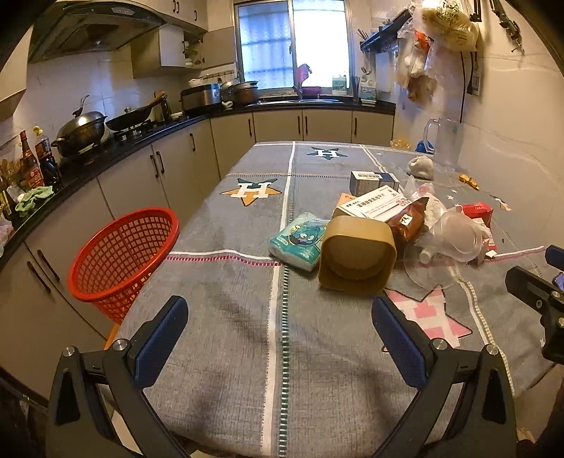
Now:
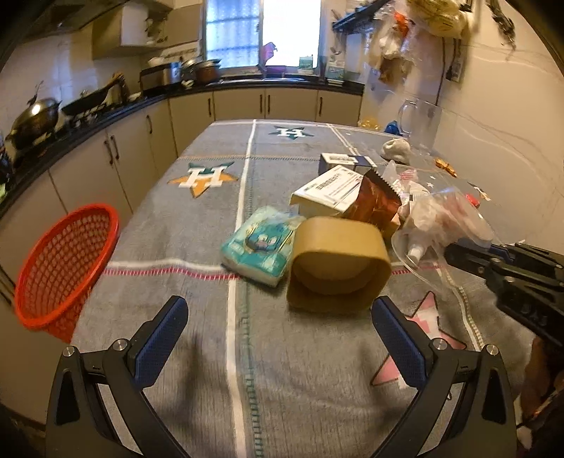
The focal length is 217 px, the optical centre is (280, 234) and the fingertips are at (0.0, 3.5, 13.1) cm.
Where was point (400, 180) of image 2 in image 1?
[418, 192]
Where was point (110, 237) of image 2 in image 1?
[172, 233]
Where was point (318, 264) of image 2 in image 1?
[342, 250]
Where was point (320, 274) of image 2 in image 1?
[344, 260]
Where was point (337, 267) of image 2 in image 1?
[357, 254]
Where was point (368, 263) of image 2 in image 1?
[382, 253]
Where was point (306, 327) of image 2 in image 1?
[332, 302]
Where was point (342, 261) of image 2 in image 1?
[361, 249]
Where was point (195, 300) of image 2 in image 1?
[246, 279]
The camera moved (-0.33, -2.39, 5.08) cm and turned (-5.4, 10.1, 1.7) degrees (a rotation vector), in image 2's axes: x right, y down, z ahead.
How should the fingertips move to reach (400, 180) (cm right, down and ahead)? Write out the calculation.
Match in image 1: (418, 192)
Lens distortion: too large to triangulate
Depth: about 25.1 cm
Right of the camera: about 16.0 cm
Down from the camera: about -7.2 cm
Offset = (right, down, depth) - fingertips = (16.0, -7.2, 25.1) - (0.0, 3.5, 13.1) = (16.0, -10.7, 12.0) cm
If I closed now, would that point be between the fingertips? no
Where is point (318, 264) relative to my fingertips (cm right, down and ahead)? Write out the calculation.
Match in image 1: (342, 250)
Lens distortion: small
With the camera's turn undone = (342, 250) rotated by (5.4, -10.1, -1.7) degrees = (302, 228)
Parallax in y = 228 - 264 = -36 px
Pixels from centre = 228 - 234 = -6 px
Depth = (focal length * move down - pixels from centre * move ahead) / parallax = (217 * (-2.39) - (-6) * 5.08) / (-36) = (-518.63 - (-30.48)) / (-36) = -488.15 / (-36) = 13.6 cm
Right of the camera = (x - centre x) * depth / focal length = (318 - 280) * 13.6 / 217 = 2.4 cm
Down from the camera = (y - centre y) * depth / focal length = (264 - 234) * 13.6 / 217 = 1.9 cm
Offset = (right, down, depth) - fingertips = (2.4, 1.9, 13.6) - (0.0, 3.5, 13.1) = (2.4, -1.6, 0.5) cm
If I closed now, would that point be between the fingertips? maybe
